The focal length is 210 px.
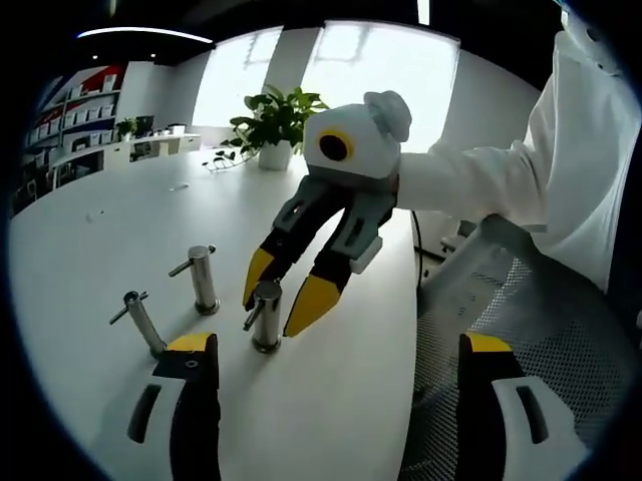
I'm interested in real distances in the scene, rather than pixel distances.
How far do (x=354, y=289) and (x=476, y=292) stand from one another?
0.162 metres

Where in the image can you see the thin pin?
[119,316]

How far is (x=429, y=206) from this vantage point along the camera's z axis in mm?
217

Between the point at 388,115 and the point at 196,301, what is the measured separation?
238 millimetres

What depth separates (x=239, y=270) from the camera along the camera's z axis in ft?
0.794

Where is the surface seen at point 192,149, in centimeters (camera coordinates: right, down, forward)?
(-210.8, -141.2, 240.0)

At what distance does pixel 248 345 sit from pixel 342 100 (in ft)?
8.685

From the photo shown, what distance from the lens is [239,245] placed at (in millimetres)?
289

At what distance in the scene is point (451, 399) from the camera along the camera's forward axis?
0.457ft

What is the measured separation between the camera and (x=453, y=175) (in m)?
0.197

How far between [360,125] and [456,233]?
2100 mm

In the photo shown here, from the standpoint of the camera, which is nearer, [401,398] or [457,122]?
[401,398]

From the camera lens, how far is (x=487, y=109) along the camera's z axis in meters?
1.547

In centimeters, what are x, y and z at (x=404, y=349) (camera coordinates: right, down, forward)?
(7.4, 10.9, 19.6)

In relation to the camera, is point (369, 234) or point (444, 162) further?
point (444, 162)

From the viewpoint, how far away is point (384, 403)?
0.138 meters

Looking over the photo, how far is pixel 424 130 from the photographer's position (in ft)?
6.418

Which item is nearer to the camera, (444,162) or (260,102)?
(444,162)
